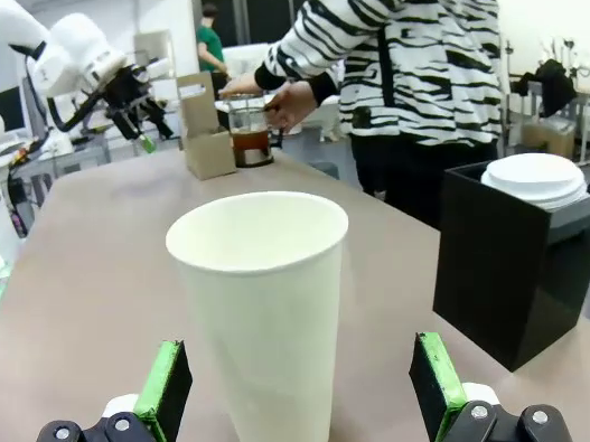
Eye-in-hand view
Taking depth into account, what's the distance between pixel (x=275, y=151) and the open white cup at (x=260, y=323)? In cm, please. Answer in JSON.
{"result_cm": 88.3}
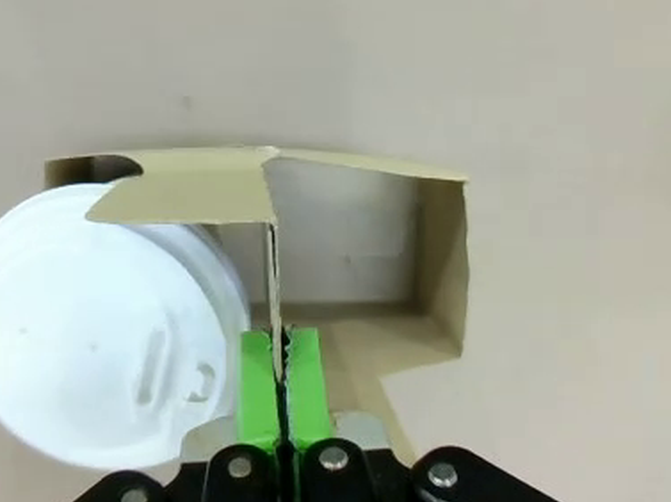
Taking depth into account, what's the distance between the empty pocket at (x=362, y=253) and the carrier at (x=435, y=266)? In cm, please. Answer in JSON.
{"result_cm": 5.3}
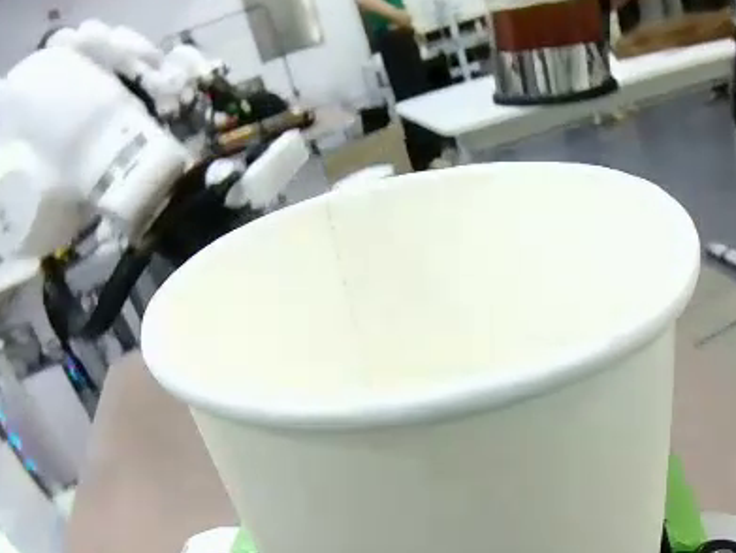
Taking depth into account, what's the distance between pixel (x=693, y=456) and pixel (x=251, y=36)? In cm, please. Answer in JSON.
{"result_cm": 613.8}
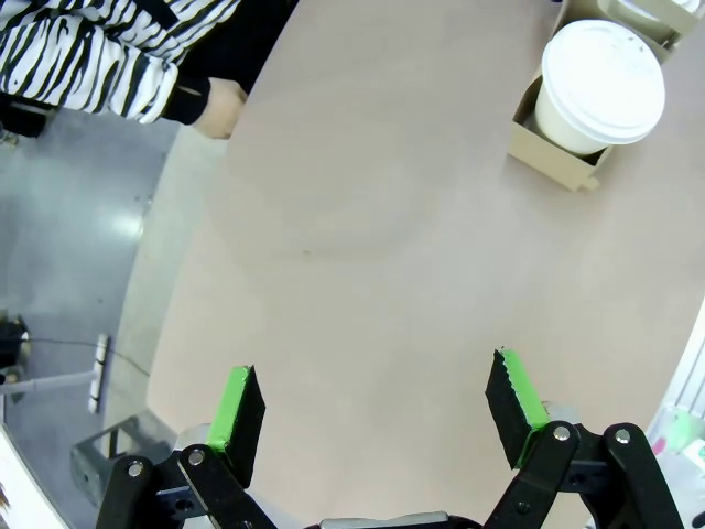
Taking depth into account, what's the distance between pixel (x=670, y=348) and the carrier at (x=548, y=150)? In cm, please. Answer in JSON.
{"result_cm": 24.3}
